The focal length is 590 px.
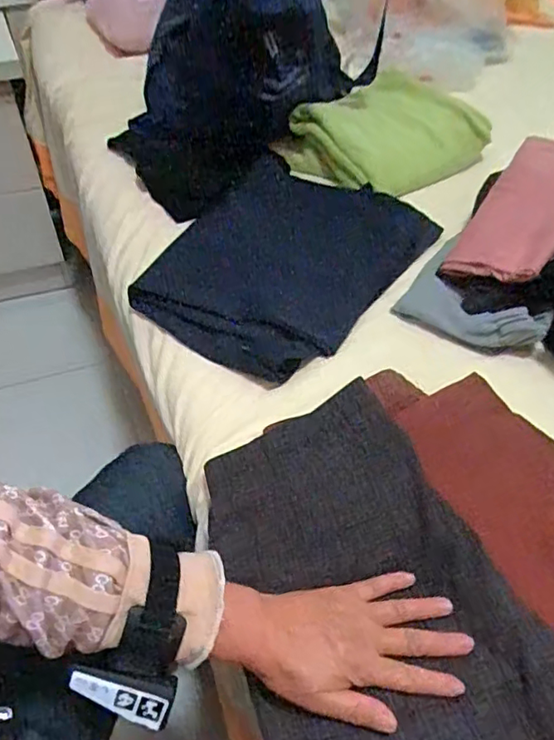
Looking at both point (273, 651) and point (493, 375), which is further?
point (493, 375)

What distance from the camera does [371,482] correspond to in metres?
0.460

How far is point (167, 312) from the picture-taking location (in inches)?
25.52

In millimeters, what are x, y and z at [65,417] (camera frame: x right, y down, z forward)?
(-515, 118, 1426)

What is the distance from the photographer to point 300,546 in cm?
44.5

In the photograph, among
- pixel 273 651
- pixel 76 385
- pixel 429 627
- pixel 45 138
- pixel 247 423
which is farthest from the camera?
pixel 76 385

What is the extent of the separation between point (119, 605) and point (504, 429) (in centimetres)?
36.0

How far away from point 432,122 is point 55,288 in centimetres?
82.8

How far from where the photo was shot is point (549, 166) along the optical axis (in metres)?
0.636

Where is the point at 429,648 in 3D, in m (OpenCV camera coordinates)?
(0.109, 0.198, 0.399)

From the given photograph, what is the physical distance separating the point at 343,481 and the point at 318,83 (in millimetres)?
609

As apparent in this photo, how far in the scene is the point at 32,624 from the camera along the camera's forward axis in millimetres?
302

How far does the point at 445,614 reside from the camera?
41.4 cm

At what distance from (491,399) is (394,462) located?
0.133 m

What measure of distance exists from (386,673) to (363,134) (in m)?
0.670

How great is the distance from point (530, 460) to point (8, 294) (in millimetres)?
1127

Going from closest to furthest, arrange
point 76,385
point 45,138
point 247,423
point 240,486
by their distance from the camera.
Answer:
point 240,486 → point 247,423 → point 45,138 → point 76,385

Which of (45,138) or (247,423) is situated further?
(45,138)

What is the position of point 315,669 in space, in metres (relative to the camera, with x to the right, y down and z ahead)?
(0.026, 0.200, 0.372)

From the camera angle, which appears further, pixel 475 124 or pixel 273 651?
pixel 475 124

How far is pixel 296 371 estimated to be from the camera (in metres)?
0.584

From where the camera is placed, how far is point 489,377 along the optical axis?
0.559 m

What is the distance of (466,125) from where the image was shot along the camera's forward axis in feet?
2.780
